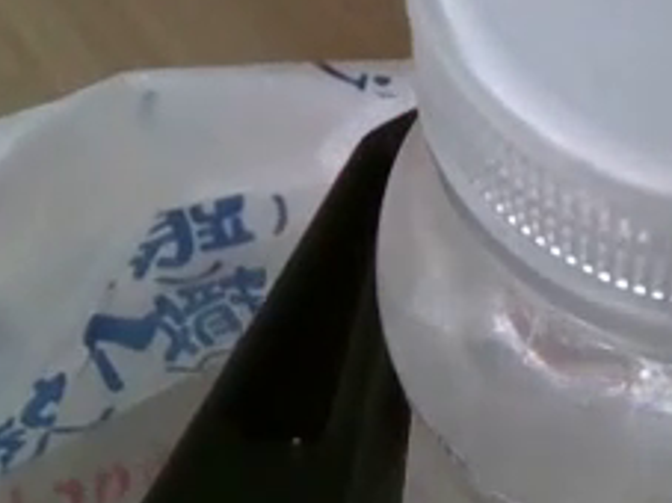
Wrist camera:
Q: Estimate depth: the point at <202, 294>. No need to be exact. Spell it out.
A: twenty-four centimetres
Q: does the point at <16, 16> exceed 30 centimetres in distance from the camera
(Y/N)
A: Y
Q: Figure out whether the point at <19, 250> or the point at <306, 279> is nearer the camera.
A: the point at <306, 279>
